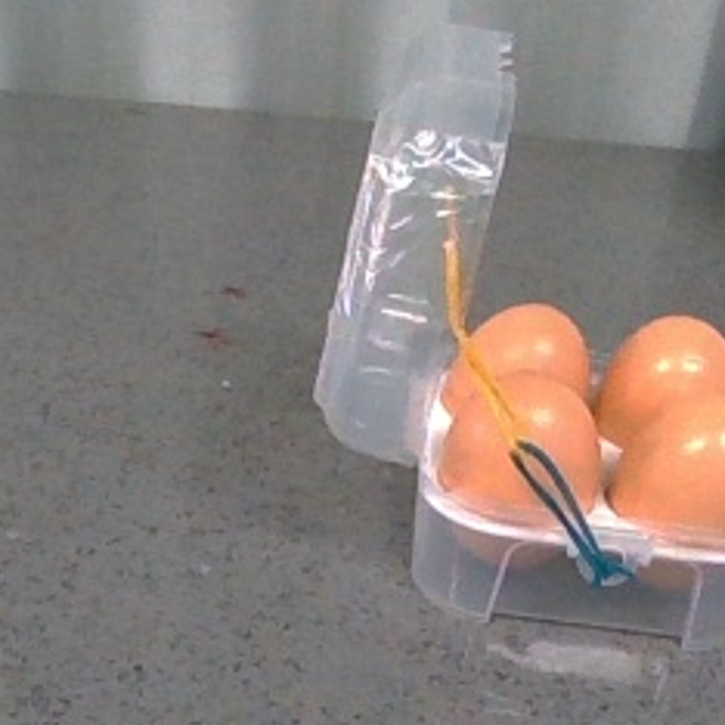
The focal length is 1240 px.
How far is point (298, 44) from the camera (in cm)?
75.0
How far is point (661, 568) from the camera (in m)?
0.32
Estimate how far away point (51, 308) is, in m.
0.50
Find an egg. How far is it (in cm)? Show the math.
Position in the image: (701, 466)
Endpoints: (695, 398), (695, 540)
Span in pixels = 540 − 398 = 142 px
Actual span ≈ 3.8 cm
Depth = focal length × actual span ÷ span in pixels = 1240 × 3.8 ÷ 142 = 33.2 cm
